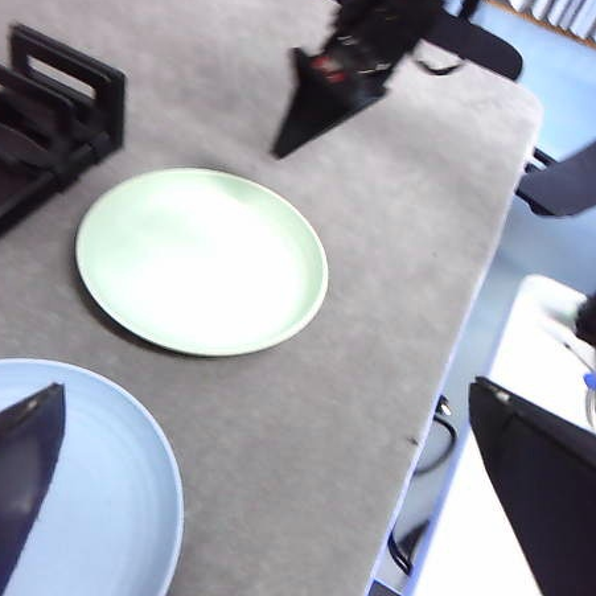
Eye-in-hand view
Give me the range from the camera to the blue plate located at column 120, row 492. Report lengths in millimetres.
368
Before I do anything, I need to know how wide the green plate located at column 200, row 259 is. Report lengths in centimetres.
20.9
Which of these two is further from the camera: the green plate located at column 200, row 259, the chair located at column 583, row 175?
chair
